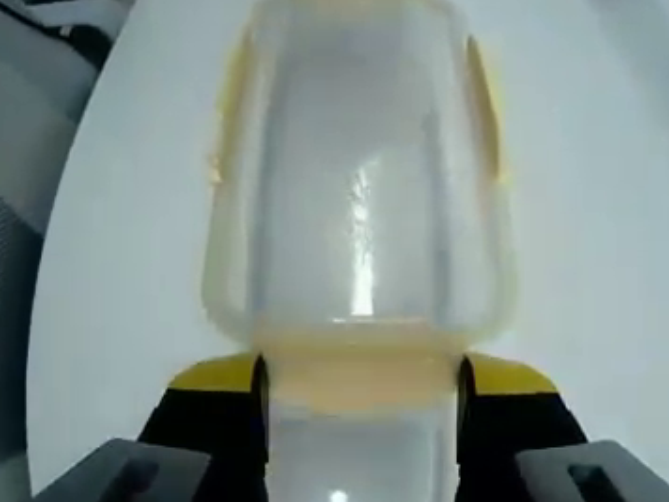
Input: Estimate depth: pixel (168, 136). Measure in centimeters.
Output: 25.3 centimeters
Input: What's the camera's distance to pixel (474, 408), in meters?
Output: 0.084 meters
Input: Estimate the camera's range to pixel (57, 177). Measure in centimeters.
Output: 25.9 centimeters
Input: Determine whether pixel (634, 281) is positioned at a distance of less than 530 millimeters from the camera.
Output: Yes
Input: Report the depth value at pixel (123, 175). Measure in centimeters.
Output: 24.5 centimeters
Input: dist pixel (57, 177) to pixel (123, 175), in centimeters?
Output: 7.7 centimeters
